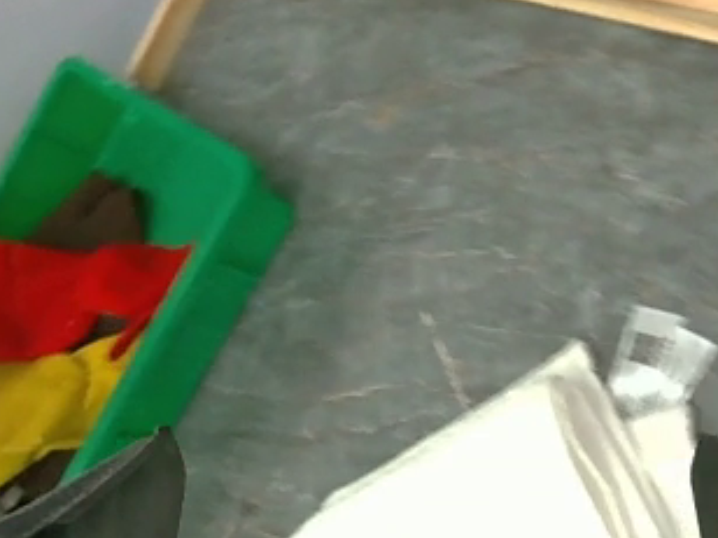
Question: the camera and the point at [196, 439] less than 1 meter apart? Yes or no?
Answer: yes

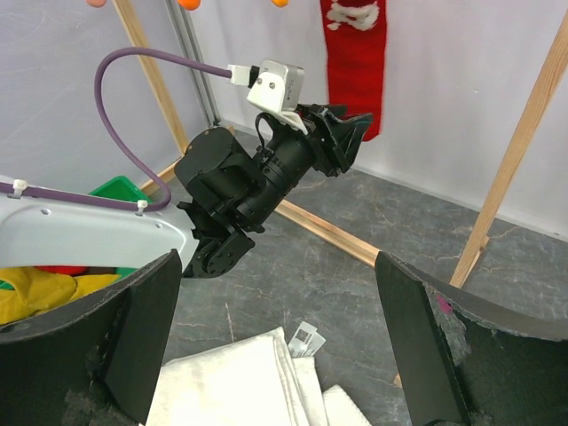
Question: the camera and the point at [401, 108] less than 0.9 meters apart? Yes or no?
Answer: yes

